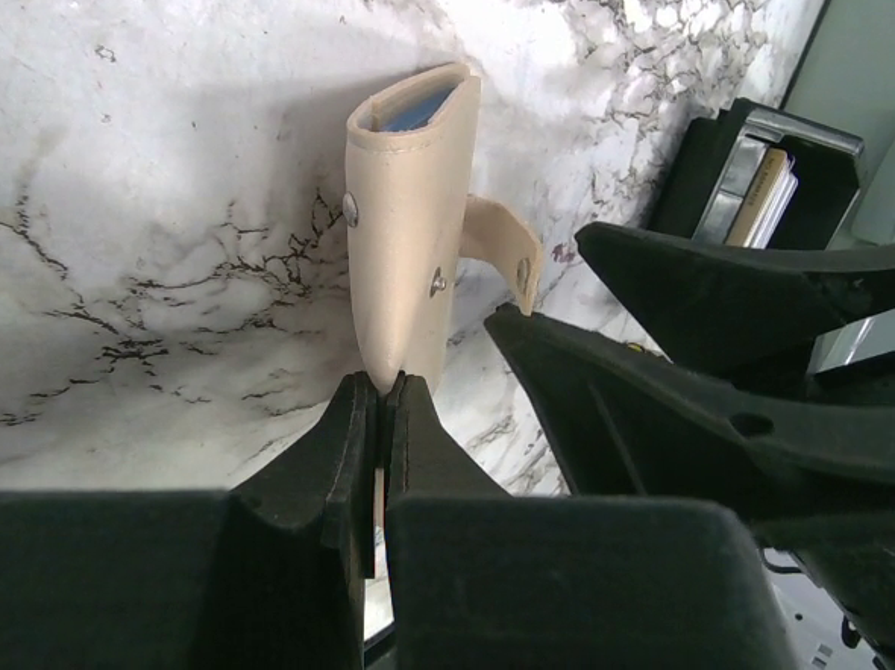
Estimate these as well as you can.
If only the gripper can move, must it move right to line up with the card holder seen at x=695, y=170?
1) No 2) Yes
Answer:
2
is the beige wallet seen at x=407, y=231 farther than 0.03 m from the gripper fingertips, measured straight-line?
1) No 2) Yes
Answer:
2
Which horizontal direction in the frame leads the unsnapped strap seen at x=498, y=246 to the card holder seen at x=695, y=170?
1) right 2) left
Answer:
1
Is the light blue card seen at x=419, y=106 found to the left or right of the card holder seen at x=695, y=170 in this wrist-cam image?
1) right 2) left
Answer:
2
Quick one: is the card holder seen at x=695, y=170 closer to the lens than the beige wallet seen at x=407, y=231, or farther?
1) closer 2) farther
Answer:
2
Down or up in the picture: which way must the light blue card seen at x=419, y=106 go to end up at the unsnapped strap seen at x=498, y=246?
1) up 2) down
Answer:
2
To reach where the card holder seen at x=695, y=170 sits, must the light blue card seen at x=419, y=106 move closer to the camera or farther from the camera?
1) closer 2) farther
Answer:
2
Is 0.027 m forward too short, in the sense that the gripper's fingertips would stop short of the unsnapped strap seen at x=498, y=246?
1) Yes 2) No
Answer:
1
